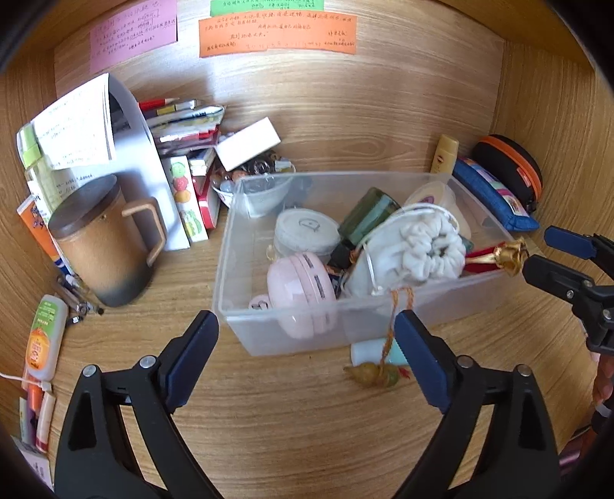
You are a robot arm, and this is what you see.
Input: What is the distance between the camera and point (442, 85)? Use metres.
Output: Roughly 0.274 metres from the viewpoint.
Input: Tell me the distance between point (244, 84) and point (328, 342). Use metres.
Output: My estimate is 0.313 metres.
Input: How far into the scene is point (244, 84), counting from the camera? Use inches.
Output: It's 9.8 inches away.
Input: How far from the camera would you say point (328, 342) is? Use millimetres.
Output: Roughly 163 millimetres.
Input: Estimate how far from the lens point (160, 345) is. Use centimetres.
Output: Its depth is about 16.7 centimetres.
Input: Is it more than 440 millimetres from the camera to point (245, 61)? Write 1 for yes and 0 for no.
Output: 0
